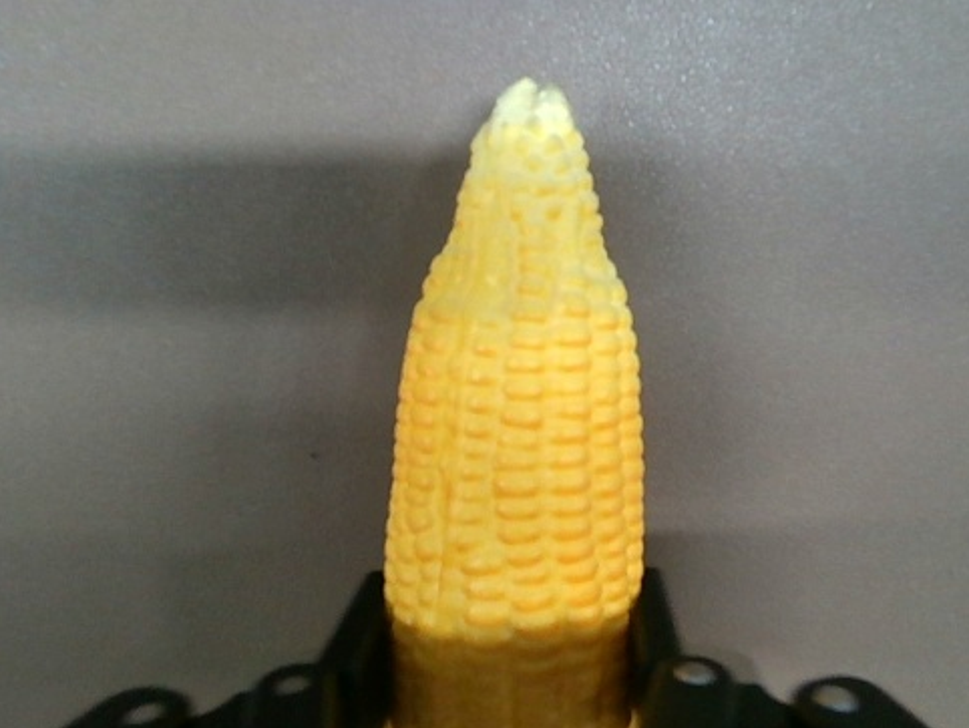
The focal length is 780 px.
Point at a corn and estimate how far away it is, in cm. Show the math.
Pixel: (513, 523)
Edges: (397, 439), (640, 443)
Size in pixels = √((640 − 397)² + (443 − 439)²) = 243 px
Real size ≈ 4.1 cm
Distance from the camera = focal length × real size / size in pixels = 780 × 4.1 / 243 = 13.2 cm
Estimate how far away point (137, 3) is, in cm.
13.3
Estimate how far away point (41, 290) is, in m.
0.144
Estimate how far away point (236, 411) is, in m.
0.151
